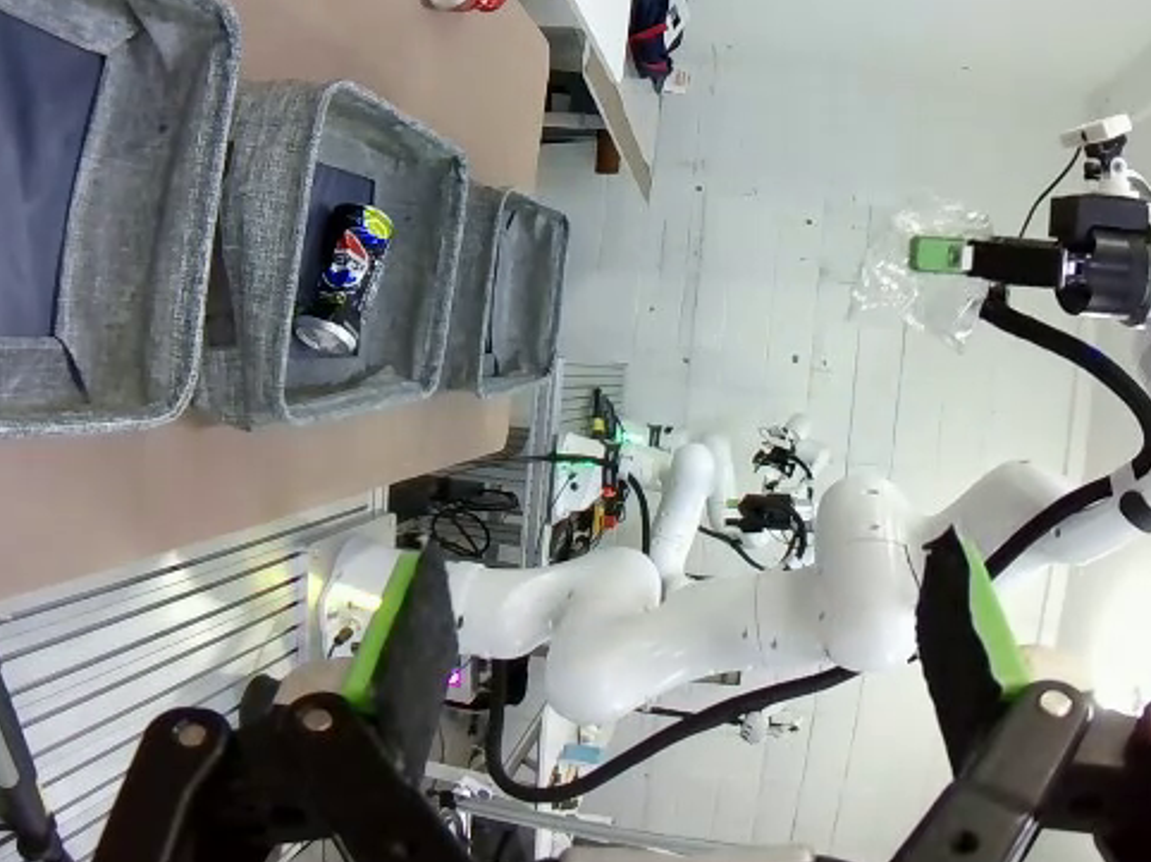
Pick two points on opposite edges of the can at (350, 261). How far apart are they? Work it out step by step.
Real span ≈ 12.2 cm
Opposite edges: (319, 353), (369, 206)
Span in pixels = √((369 − 319)² + (353 − 206)²) = 155 px
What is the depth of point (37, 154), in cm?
35.5
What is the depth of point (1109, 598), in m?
2.790
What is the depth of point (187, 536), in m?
0.521
